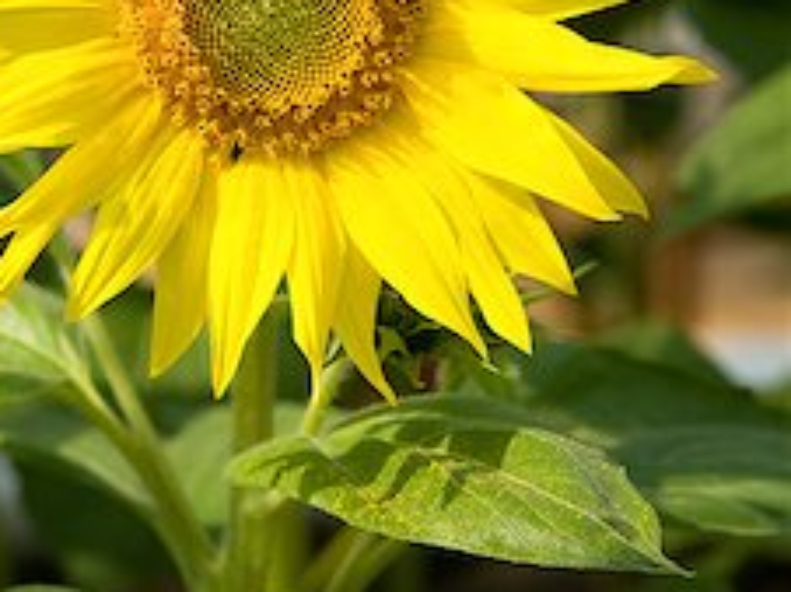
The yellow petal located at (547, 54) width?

My estimate is 1.1 cm.

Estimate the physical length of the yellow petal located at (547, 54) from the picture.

It comes to about 4.8 cm.

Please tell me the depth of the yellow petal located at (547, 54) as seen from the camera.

About 65.9 cm.

